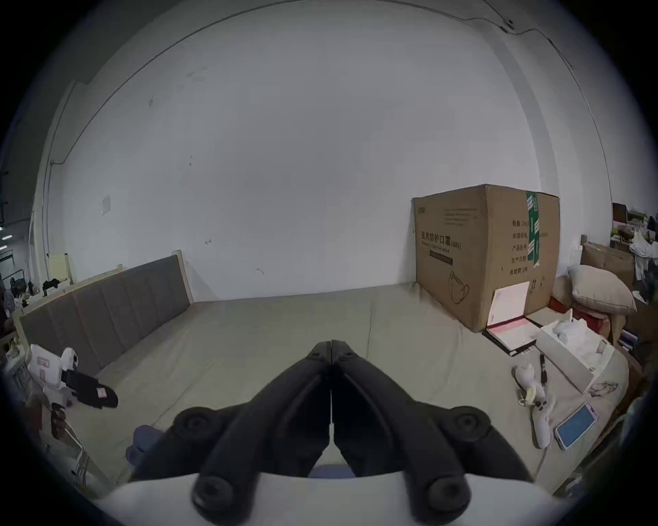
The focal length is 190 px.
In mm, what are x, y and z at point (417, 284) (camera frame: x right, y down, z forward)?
(516, 123, 1050)

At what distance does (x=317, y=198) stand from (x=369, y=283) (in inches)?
22.16

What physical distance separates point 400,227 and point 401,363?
2.561ft

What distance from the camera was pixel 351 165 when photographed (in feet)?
3.216

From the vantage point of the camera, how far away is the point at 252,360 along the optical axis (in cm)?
55.1

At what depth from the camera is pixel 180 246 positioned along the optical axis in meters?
1.084

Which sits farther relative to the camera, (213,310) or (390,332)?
(213,310)

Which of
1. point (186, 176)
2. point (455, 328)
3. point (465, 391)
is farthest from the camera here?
point (186, 176)

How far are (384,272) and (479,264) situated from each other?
0.619 m

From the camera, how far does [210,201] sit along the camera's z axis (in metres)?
1.024

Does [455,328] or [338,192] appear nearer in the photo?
[455,328]

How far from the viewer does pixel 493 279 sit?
0.484 meters

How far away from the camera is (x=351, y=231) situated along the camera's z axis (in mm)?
1059

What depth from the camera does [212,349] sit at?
23.85 inches

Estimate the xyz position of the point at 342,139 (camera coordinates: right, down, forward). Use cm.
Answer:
(7.8, -69.0, 94.6)

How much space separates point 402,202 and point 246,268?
1.000 metres

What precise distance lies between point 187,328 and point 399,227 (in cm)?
125.3

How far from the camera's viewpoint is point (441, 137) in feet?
2.962

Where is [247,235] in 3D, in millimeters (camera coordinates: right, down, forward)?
(-477, -161, 1069)

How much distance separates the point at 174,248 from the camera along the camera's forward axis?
1.087m

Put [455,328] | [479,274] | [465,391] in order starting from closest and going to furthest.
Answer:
[465,391], [479,274], [455,328]

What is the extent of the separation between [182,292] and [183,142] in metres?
1.041

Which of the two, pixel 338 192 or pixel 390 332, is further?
pixel 338 192
